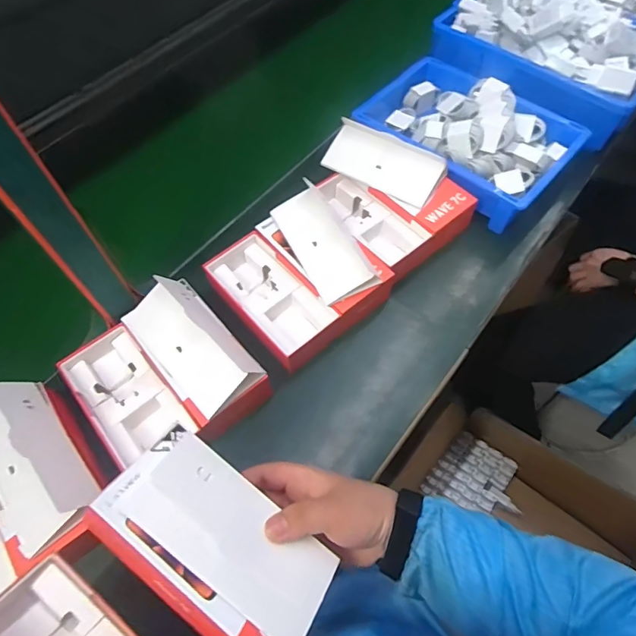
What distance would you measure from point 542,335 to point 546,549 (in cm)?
62.6

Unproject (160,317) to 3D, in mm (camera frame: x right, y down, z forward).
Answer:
(-186, 0, 548)

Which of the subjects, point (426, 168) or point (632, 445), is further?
point (632, 445)

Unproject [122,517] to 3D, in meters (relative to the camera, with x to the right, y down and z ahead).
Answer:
(-0.141, 0.144, 0.334)

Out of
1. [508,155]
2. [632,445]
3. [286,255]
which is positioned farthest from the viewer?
[632,445]

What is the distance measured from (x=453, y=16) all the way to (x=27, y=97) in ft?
3.481

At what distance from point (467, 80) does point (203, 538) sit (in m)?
0.838

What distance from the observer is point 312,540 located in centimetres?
37.9

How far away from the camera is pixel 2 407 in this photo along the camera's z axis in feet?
1.598

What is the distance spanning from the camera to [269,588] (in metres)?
0.352

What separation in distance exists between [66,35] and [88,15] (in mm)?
91

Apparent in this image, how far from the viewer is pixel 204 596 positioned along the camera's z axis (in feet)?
1.096

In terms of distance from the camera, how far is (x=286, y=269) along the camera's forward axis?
61.8 cm

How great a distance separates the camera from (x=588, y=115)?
2.475 ft

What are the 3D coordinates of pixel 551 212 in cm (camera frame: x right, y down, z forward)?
(35.5, -16.0, 70.3)

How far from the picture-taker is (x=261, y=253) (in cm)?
63.5

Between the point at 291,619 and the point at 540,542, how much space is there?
212 mm

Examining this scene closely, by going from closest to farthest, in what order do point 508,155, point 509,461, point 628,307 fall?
point 508,155, point 628,307, point 509,461

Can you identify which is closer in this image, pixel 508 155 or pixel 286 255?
pixel 286 255

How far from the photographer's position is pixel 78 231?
20.14 inches

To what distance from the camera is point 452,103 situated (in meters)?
0.762

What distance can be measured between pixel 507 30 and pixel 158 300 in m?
0.743

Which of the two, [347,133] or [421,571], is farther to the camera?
[347,133]
